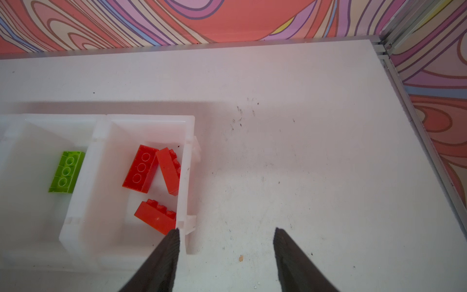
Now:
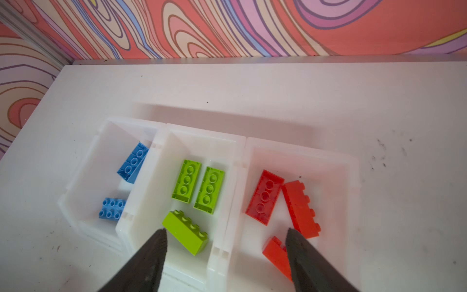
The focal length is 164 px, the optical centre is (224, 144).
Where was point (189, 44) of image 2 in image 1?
[70, 34]
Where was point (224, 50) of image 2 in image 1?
[112, 41]
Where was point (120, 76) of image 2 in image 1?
out of view
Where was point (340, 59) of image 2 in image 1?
[216, 46]
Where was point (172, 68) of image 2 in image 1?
[53, 61]
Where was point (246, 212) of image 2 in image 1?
[124, 184]
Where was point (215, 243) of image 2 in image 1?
[68, 214]
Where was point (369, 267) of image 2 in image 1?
[227, 203]
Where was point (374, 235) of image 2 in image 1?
[232, 178]
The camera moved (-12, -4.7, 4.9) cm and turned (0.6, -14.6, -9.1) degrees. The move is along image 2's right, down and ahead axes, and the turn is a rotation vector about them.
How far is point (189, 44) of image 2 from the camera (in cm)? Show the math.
In image 1: (70, 34)
Lens distortion: small, but non-square pixels can throw off triangulation
Depth ≈ 40.3 cm
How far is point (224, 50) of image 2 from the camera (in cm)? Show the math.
In image 1: (112, 41)
Lens distortion: small, but non-square pixels can throw off triangulation
Depth ≈ 39.5 cm
